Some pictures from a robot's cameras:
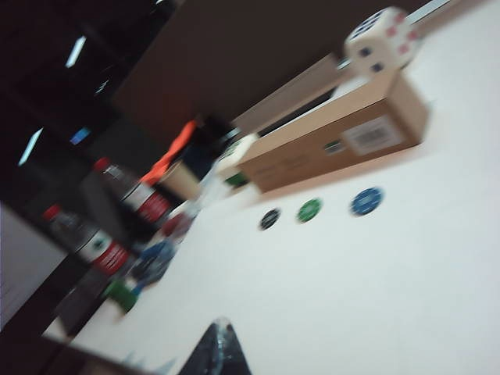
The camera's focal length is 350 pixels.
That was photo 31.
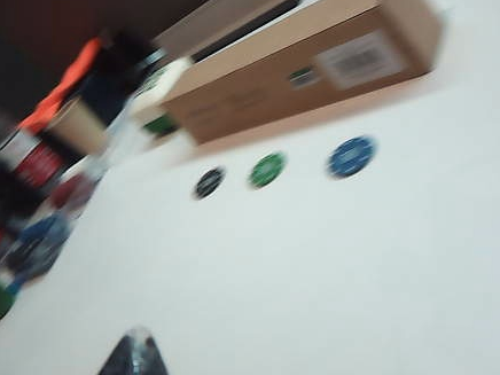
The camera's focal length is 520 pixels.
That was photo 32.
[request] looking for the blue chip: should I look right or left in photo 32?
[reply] right
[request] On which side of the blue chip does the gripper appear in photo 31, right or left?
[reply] left
